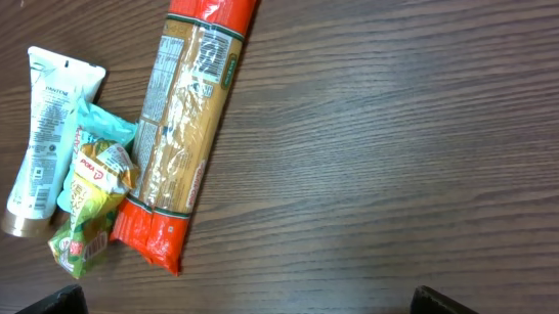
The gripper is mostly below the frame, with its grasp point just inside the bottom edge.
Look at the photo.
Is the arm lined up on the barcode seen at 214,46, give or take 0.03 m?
no
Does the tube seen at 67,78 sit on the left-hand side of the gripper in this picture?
yes
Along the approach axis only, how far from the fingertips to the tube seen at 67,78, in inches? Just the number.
11.6
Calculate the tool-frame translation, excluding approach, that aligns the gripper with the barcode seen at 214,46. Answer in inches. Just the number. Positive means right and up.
[-1.2, 2.3]
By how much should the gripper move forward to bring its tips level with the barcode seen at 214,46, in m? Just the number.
0.254
